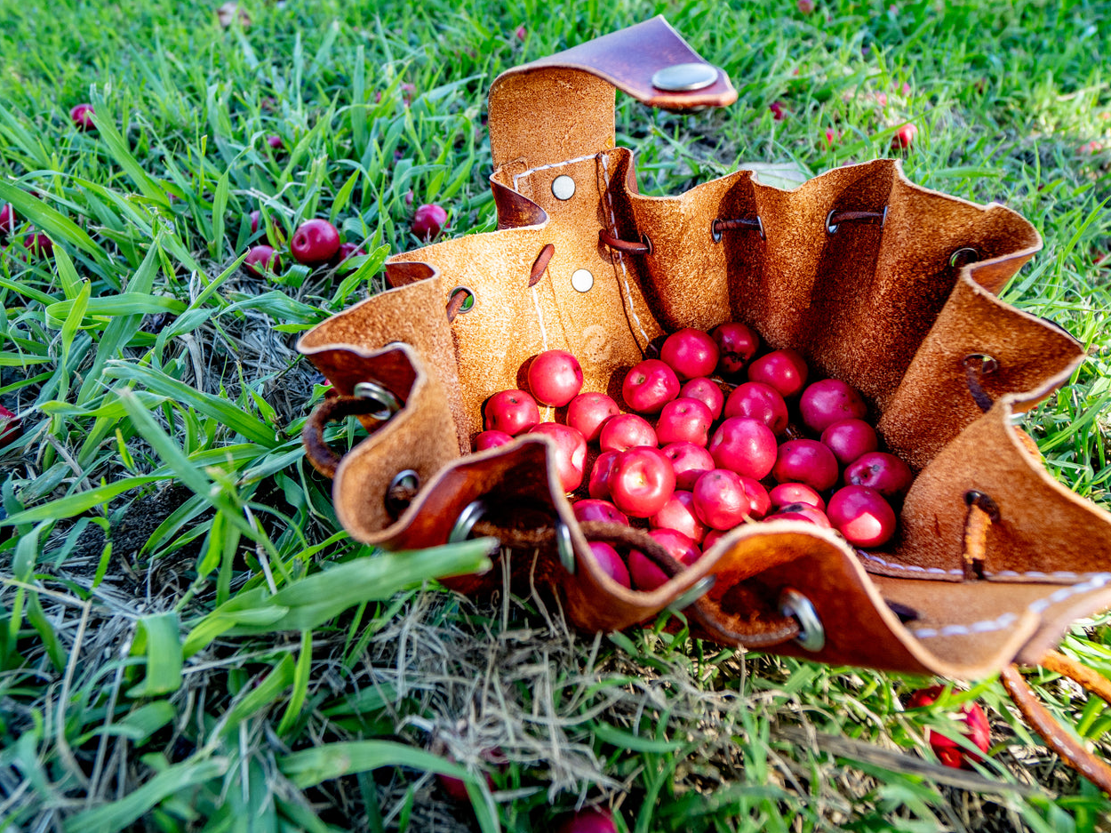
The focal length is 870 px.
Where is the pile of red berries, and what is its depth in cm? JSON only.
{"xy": [707, 446], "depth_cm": 20.8}
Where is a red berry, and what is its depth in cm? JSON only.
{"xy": [964, 724], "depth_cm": 16.3}
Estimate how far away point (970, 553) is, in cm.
15.8
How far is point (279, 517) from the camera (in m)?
0.186
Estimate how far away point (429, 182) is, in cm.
26.9
